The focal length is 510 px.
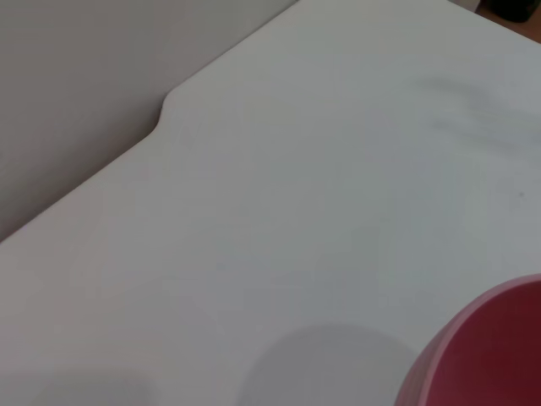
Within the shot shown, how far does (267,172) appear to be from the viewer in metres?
0.415

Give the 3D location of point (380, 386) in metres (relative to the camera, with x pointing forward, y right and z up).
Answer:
(0.314, 0.070, -0.109)

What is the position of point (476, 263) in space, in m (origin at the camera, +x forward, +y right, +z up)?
(0.384, 0.156, -0.043)

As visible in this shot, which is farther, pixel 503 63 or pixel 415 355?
pixel 503 63

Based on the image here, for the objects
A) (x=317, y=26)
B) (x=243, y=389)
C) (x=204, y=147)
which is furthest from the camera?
(x=317, y=26)

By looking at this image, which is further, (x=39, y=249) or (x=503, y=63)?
(x=503, y=63)

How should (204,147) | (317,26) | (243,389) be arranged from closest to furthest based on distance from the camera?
(243,389)
(204,147)
(317,26)

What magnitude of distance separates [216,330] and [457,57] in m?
0.411

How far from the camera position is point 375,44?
556mm

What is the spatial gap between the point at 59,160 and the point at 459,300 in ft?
1.007

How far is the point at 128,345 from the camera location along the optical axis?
0.309 meters

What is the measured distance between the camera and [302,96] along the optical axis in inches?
19.06

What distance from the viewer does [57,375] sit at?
293 millimetres

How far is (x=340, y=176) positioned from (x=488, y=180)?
0.130 m

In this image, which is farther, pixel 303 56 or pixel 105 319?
pixel 303 56

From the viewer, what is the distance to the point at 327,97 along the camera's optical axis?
48.7 cm

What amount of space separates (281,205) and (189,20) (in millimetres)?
179

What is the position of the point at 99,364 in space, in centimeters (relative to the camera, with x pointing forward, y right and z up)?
(30.0, -9.6, -9.2)

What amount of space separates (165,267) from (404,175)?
0.703ft

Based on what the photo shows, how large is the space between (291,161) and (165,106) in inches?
4.77

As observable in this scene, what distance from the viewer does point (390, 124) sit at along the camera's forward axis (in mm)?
474

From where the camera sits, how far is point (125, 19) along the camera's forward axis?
1.216 ft

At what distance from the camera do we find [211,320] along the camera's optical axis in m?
0.326
